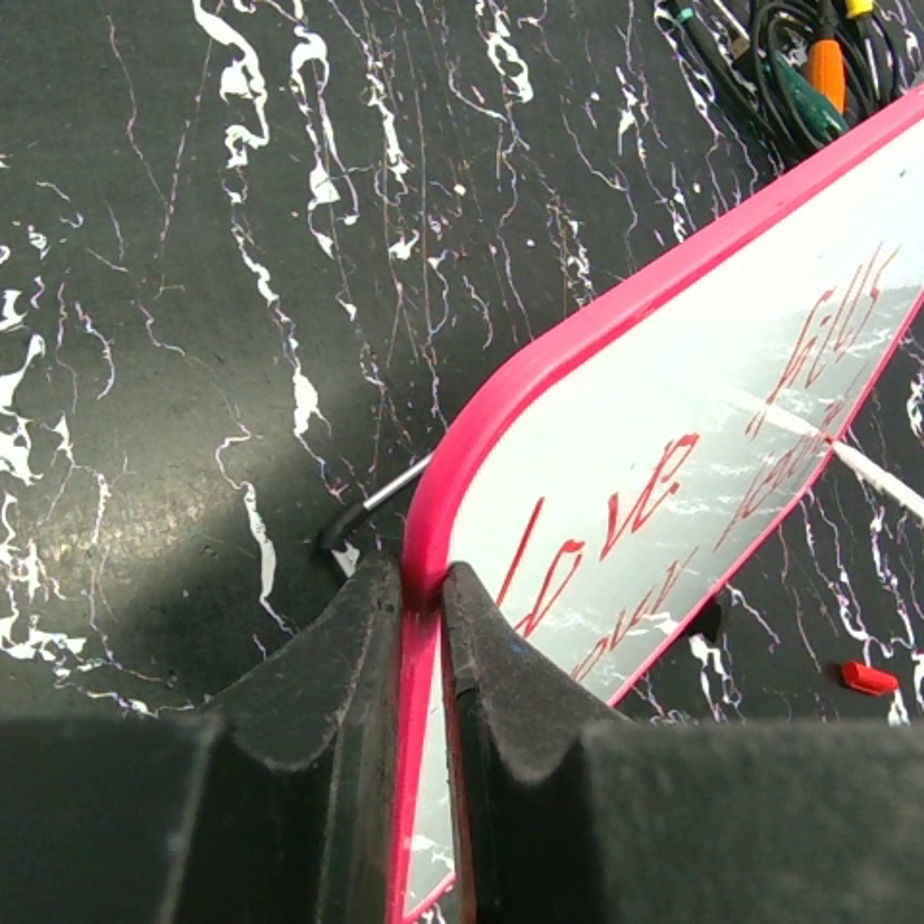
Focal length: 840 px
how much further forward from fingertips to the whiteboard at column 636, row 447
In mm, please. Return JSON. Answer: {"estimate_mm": 42}
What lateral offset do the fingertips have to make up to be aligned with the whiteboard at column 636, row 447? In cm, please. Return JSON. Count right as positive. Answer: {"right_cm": 4.8}
